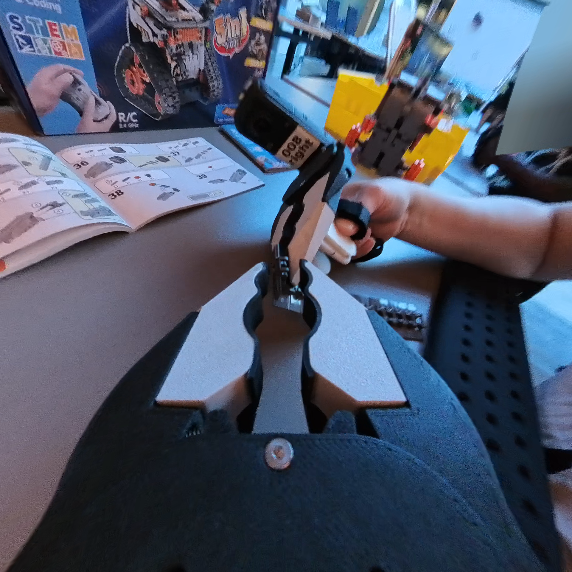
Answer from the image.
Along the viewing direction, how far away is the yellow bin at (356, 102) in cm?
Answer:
50.7 cm
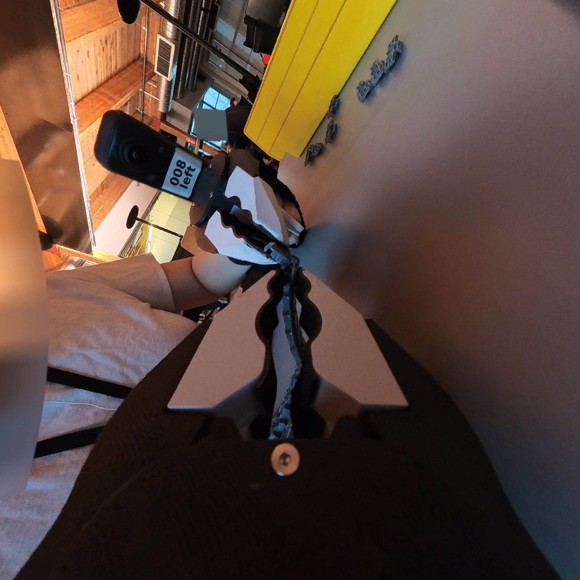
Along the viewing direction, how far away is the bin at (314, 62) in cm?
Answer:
31.7 cm
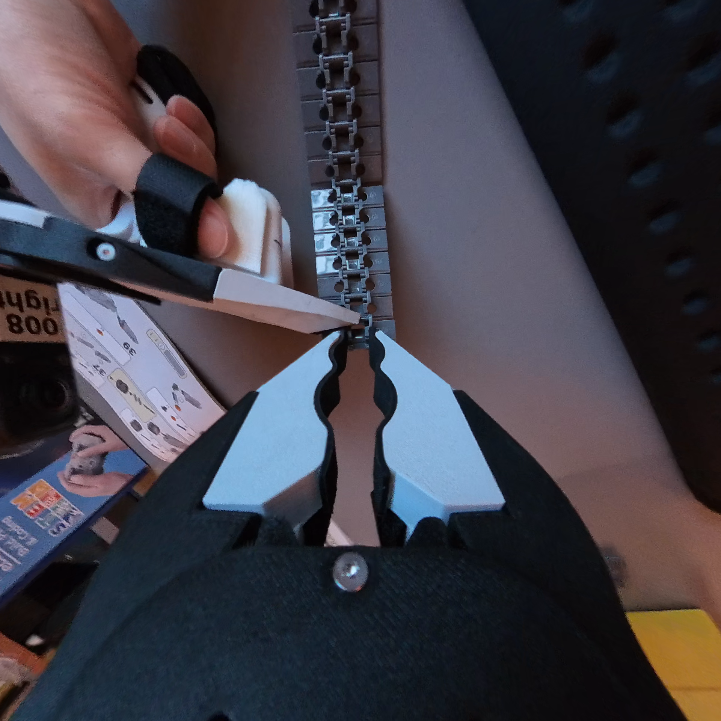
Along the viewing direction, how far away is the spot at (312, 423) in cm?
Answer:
8.3 cm
